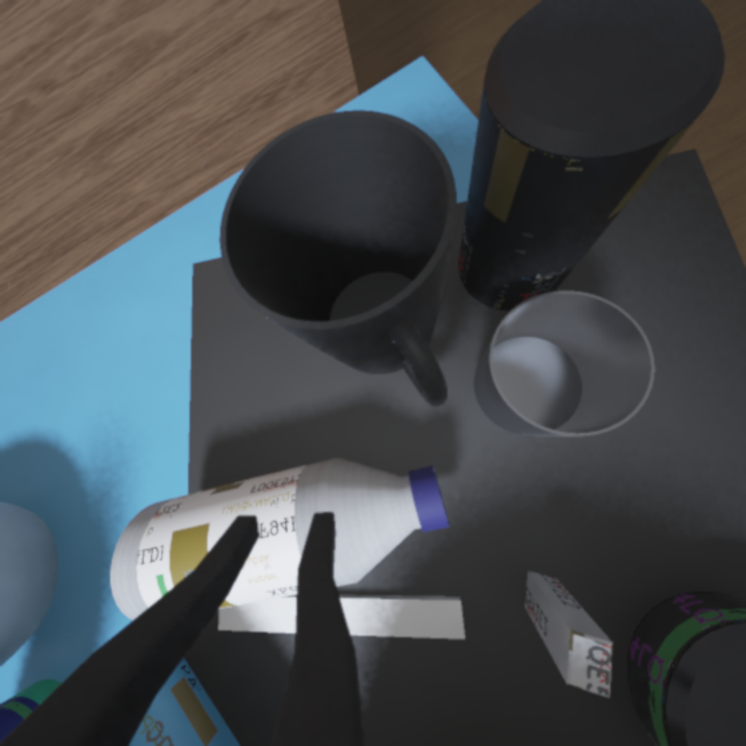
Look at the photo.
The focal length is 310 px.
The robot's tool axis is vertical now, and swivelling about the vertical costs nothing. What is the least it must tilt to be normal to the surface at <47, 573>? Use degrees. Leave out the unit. 64
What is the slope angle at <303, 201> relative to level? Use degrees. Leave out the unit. 87
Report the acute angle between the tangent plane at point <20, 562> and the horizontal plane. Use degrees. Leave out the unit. 81
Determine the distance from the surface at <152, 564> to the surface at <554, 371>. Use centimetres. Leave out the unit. 24
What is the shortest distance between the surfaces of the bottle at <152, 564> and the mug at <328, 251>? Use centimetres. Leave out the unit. 3
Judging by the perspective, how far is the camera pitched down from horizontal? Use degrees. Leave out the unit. 74
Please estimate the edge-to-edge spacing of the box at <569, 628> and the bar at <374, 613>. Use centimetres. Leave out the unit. 3
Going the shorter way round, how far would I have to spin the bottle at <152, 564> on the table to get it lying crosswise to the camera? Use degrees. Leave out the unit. 14
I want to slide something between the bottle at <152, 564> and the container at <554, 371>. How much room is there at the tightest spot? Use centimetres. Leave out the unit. 4
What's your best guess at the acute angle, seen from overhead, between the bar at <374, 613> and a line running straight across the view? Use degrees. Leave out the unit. 4
